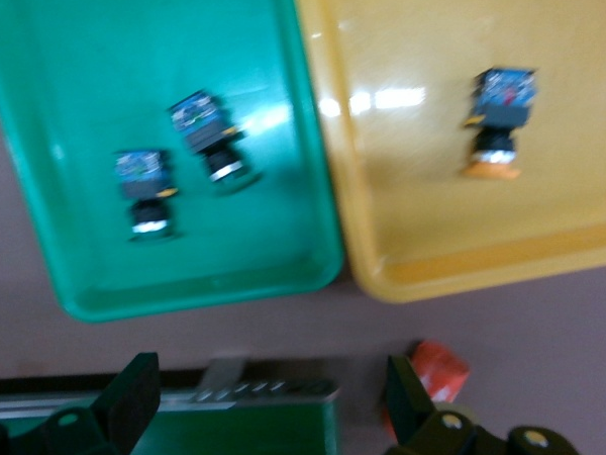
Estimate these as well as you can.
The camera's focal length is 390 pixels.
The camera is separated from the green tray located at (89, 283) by 14.1 inches.
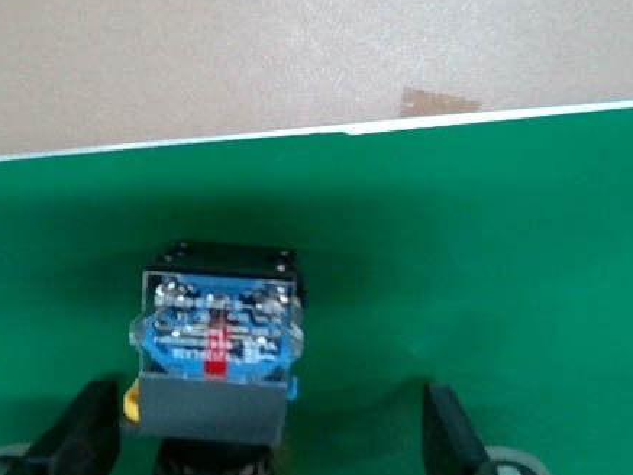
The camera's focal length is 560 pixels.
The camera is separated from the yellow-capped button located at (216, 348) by 4.9 inches.
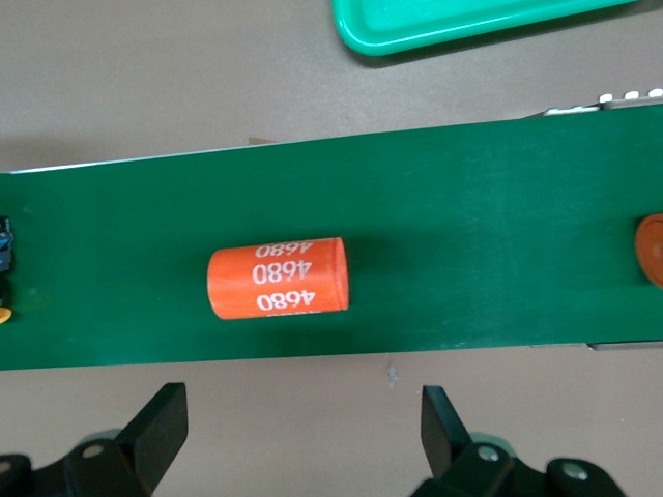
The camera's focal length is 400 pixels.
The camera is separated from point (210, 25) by 12.2 inches.
